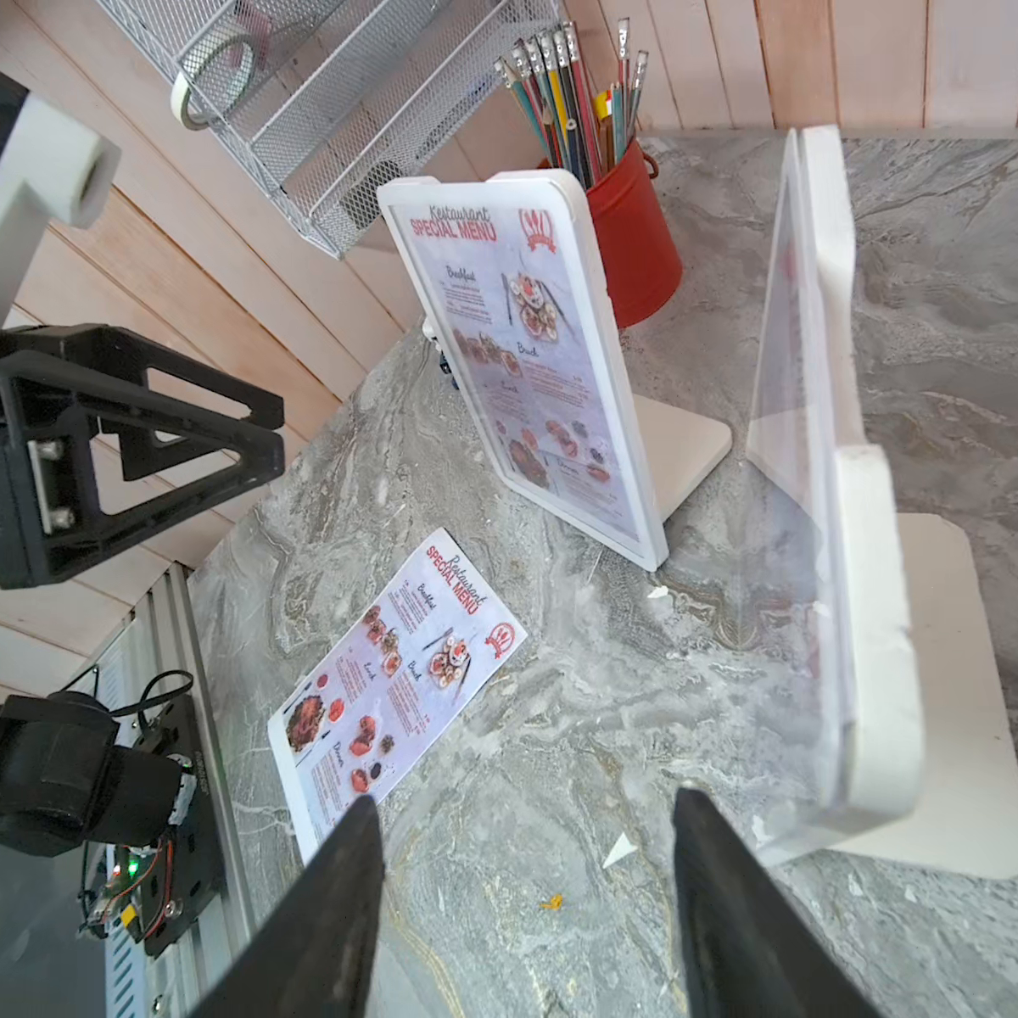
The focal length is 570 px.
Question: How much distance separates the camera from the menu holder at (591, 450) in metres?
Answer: 0.323 metres

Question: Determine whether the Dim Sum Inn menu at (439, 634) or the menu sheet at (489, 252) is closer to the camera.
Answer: The menu sheet

